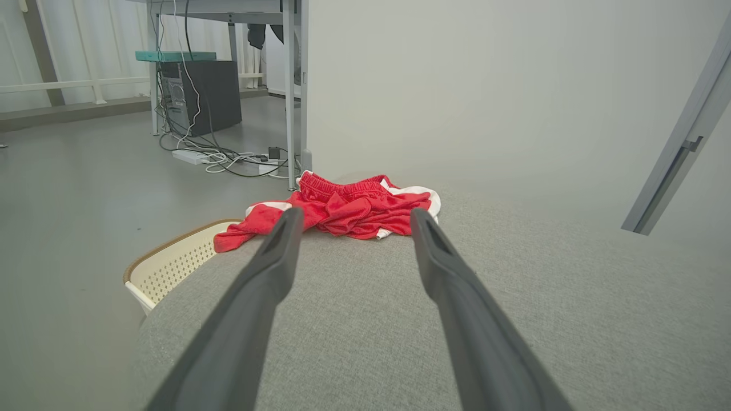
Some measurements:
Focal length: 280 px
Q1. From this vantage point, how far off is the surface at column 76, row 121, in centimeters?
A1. About 235.9 centimeters.

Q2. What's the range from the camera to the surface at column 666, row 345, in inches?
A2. 9.3 inches from the camera.

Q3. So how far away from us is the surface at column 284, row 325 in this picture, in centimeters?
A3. Approximately 25.3 centimeters.

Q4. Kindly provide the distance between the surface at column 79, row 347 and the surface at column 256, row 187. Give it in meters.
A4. Best guess: 0.893 meters.

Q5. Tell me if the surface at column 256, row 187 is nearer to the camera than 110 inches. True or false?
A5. True.

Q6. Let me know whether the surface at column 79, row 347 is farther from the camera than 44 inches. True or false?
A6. False.

